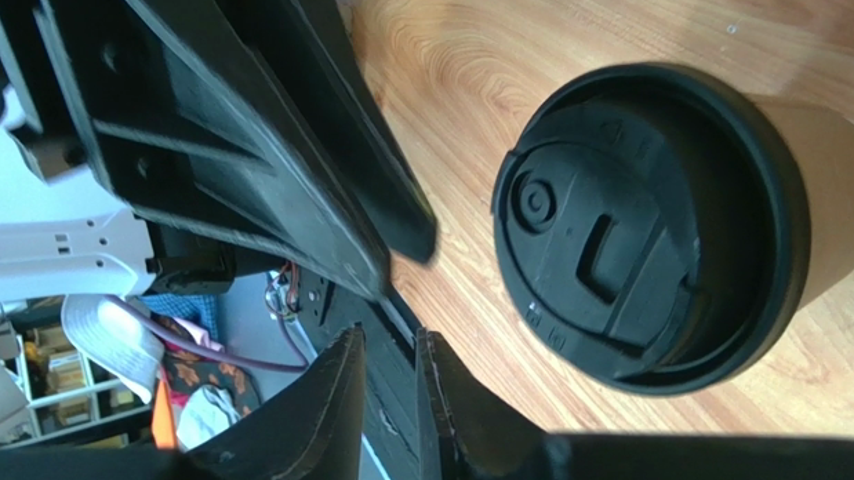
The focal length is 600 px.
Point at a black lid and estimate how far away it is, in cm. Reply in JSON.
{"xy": [651, 210], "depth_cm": 13.6}
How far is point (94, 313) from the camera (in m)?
0.904
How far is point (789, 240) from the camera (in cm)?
12.4
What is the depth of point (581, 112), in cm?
14.9
